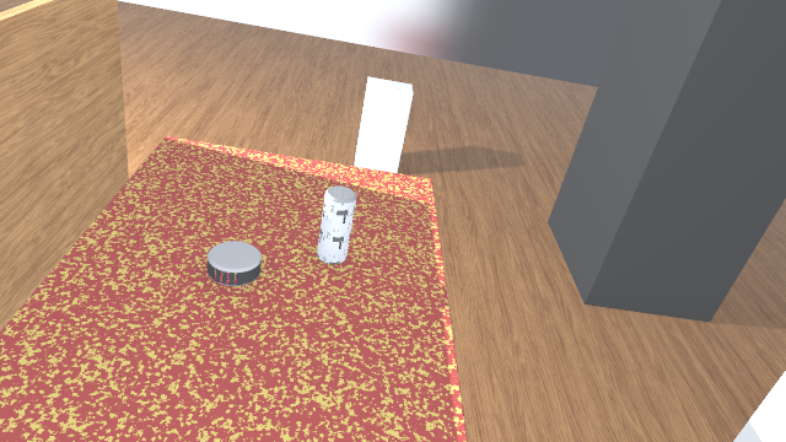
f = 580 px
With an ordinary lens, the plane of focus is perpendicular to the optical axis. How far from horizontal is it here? ~59°.
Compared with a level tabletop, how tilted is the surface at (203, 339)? ~0°.
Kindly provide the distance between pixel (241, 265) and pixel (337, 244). ~16.7 cm.
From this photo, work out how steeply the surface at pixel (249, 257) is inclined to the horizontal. ~1°.
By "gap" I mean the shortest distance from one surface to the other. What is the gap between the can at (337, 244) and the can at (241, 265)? ~10.5 cm.
